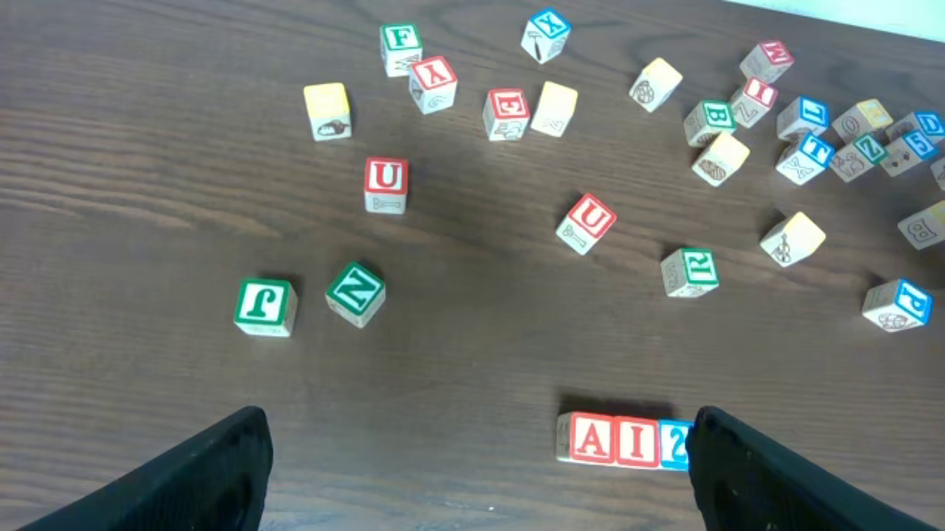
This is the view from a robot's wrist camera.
Would it be wrong to deny that the block at (263, 316) is to the left of the cube at (897, 304), from the camera's perspective?
Answer:
Yes
If a robot sorting these two by position mixed up its rule and ordered them left-to-right instead of right-to-left, which comes first, the cube at (897, 304) or the block at (263, 316)?
Answer:
The block
